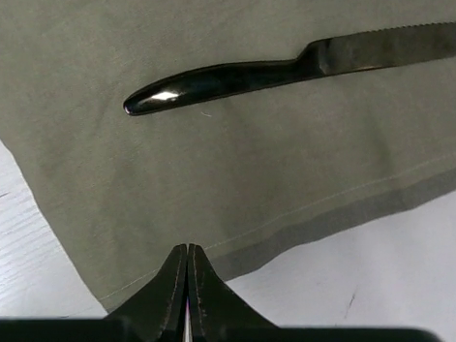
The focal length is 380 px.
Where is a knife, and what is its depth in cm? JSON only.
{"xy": [428, 42], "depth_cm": 19.2}
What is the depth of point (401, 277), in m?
0.22
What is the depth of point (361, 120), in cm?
20.2
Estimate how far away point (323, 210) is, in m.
0.21
